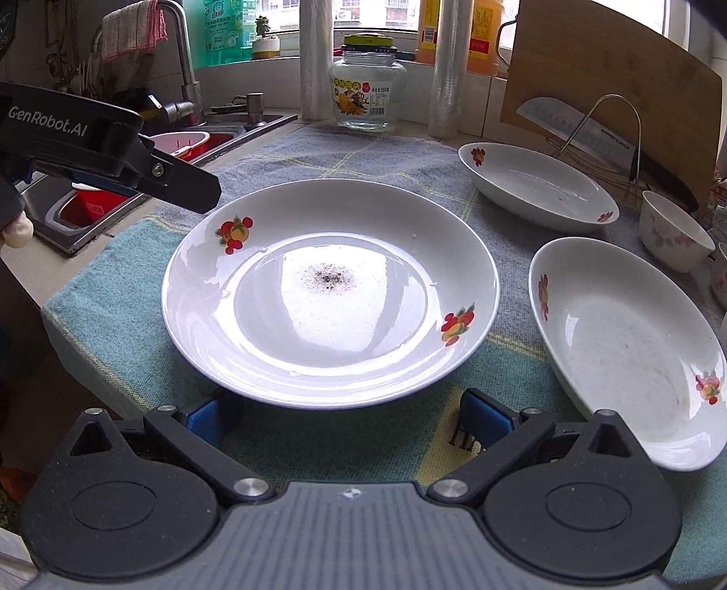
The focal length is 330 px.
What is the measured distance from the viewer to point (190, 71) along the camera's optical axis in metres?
0.449

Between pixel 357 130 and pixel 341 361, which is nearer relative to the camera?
pixel 341 361

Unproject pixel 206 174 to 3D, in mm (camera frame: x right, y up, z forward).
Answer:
(-61, 58, 125)

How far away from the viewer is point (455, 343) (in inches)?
5.72

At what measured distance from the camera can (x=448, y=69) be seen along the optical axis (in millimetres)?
367

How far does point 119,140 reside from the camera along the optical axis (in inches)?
2.66

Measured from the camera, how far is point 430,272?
0.202m

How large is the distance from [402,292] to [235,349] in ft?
0.319

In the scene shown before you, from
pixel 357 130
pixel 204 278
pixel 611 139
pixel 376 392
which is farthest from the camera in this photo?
pixel 357 130

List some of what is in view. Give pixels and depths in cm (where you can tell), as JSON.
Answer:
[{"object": "large plate", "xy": [329, 291], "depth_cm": 19.4}, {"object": "towel", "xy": [131, 359], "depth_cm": 16.1}, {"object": "wire rack", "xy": [609, 123]}]

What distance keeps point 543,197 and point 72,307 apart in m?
0.445

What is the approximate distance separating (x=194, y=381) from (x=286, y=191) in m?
0.146

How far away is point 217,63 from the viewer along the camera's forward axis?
1.851 feet

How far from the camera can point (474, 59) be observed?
1.275 ft

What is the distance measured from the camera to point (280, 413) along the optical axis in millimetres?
146

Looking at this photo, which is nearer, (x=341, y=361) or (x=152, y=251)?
(x=341, y=361)

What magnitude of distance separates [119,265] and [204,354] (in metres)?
0.154

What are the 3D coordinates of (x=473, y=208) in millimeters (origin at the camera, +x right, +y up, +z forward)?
(111, 95, 285)
